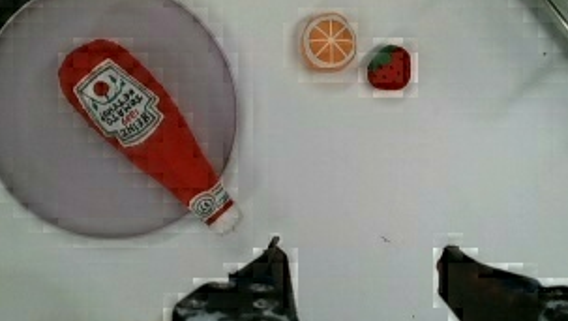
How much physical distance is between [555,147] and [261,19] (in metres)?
0.316

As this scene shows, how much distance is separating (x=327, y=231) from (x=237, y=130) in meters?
0.131

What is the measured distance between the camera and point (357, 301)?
0.564 meters

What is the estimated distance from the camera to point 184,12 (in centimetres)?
54.2

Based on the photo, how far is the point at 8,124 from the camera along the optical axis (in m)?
0.533

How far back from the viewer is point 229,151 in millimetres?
550

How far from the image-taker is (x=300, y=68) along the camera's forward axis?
565 mm

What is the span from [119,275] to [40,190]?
109 millimetres

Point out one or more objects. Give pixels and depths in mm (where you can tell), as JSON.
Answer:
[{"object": "bare table", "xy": [373, 164], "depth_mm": 566}, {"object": "plate", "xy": [27, 173]}]

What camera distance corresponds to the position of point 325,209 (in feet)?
1.842

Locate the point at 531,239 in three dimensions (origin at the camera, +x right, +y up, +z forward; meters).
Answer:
(0.242, -0.077, 0.581)

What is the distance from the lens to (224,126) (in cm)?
54.8

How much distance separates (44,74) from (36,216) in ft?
0.444

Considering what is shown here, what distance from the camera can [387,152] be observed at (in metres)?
0.568

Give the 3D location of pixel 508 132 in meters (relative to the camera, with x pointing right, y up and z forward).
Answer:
(0.220, 0.028, 0.582)
